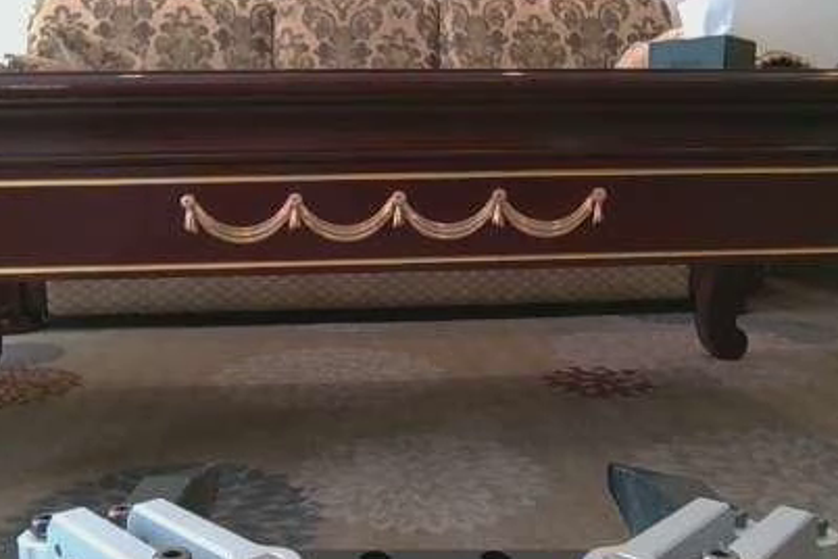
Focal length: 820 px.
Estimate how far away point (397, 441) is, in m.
1.22
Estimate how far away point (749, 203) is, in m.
0.90
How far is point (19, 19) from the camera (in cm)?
274.7
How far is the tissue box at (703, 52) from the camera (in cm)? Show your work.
Physical size: about 15.4 cm
Edge pixels: (649, 52), (755, 52)
Size in pixels = 755 - 649 = 106 px
Depth = focal length * physical size / size in pixels = 820 * 15.4 / 106 = 119.1 cm
